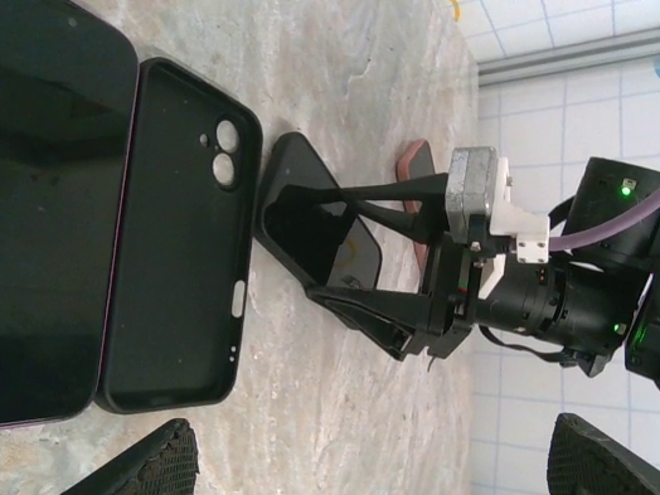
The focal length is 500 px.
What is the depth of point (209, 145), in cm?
24.2
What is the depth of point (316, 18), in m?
0.335
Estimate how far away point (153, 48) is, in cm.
21.5
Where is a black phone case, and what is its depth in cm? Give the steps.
Position in the image: (173, 339)
Opposite edges: (164, 406), (206, 83)
Span in pixels = sqrt((206 - 164)^2 + (406 - 83)^2) = 326 px
True span: about 15.0 cm
Distance = focal length * true span / span in pixels = 500 * 15.0 / 326 = 23.0 cm
